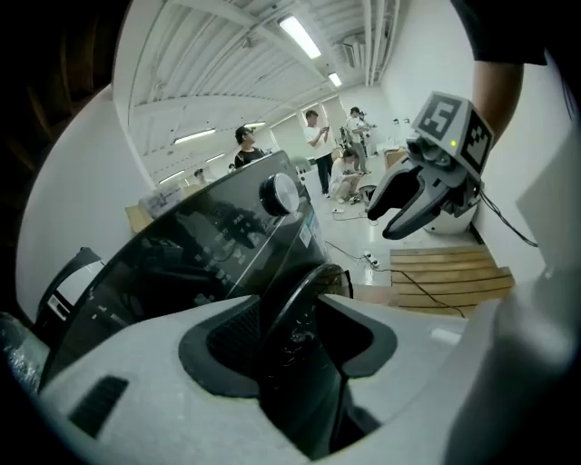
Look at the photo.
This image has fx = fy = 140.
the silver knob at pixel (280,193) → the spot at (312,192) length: 3.01 m
